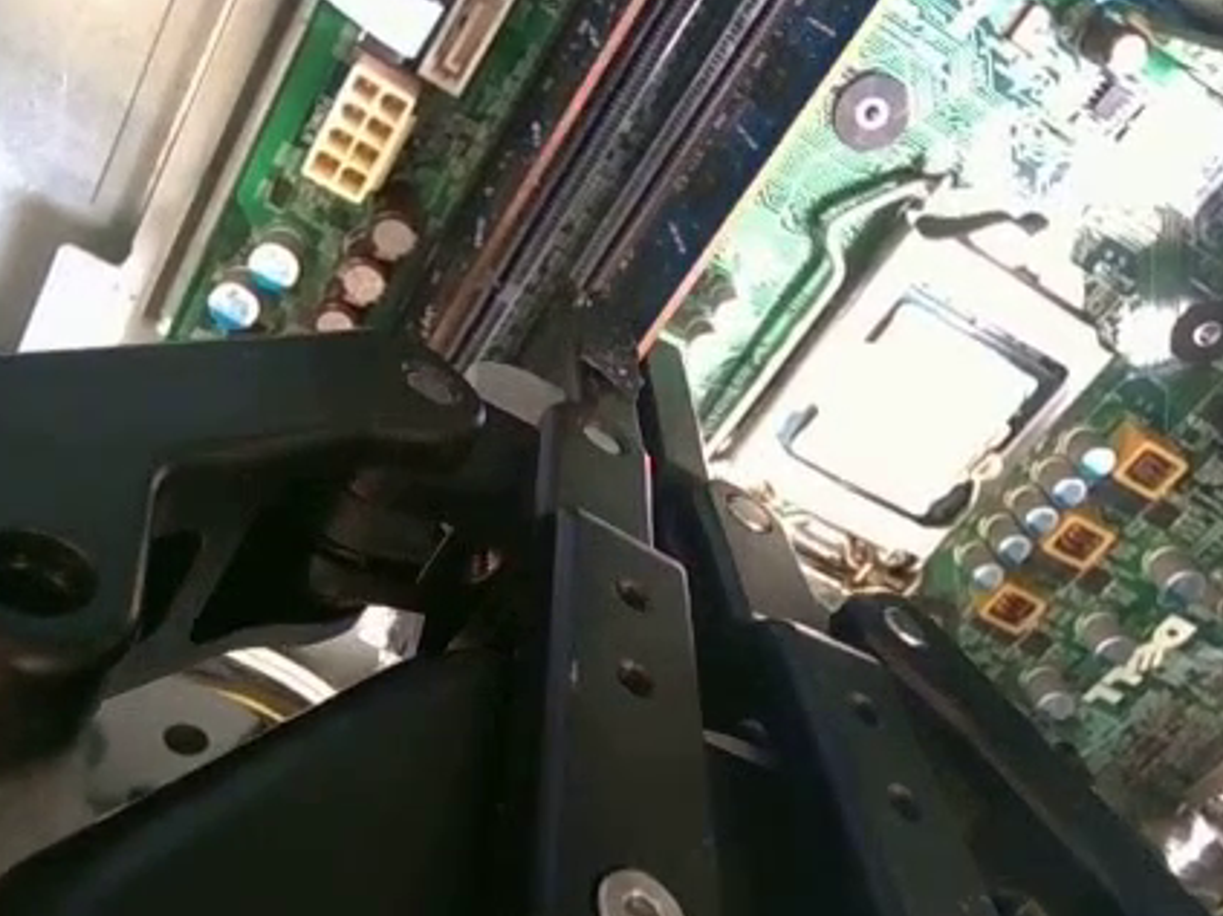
Prompt: How wide is the square silver processor at (946,362), for grasping purposes (meters)?
Response: Somewhere near 0.055 m.

Prompt: Estimate the camera's range to the square silver processor at (946,362). Report lengths in meters.
Response: Somewhere near 0.195 m.

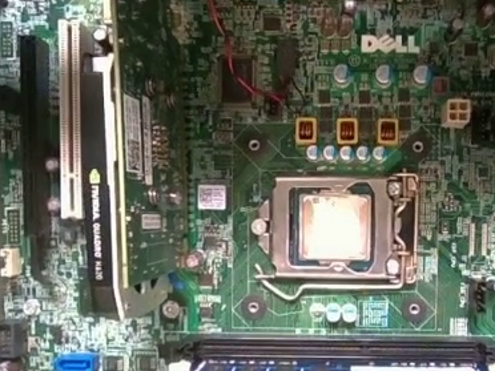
Prompt: How wide is the silver square processor at (335,229), for grasping purposes (meters)?
Response: Somewhere near 0.032 m.

Prompt: Estimate the camera's range to the circuit board at (371,119). Report lengths in meters.
Response: Somewhere near 0.241 m.

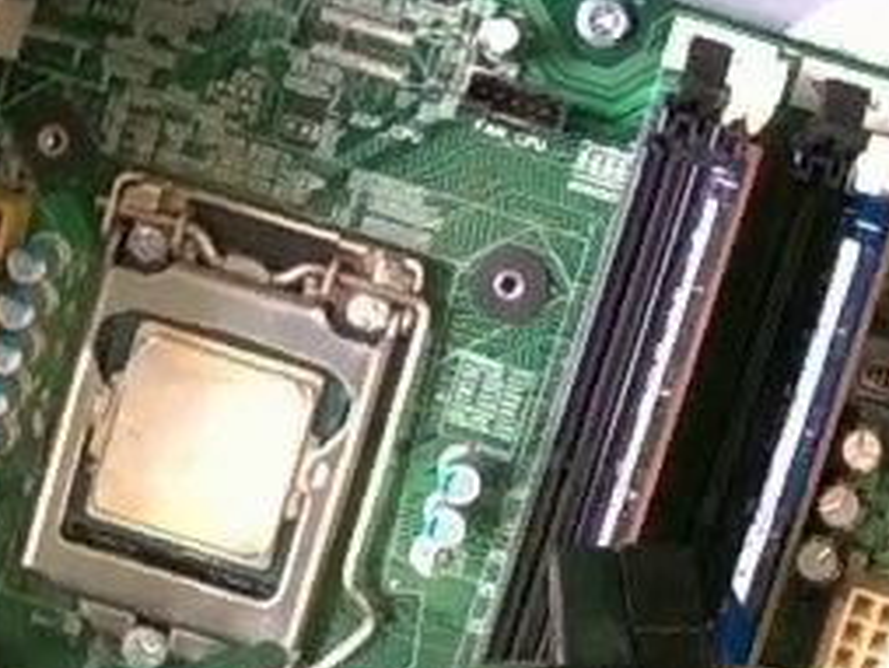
Prompt: How wide is the processor socket at (232,421), for grasping purposes (meters)?
Response: Somewhere near 0.050 m.

Prompt: Estimate the camera's range to the processor socket at (232,421). Report lengths in meters.
Response: Somewhere near 0.213 m.

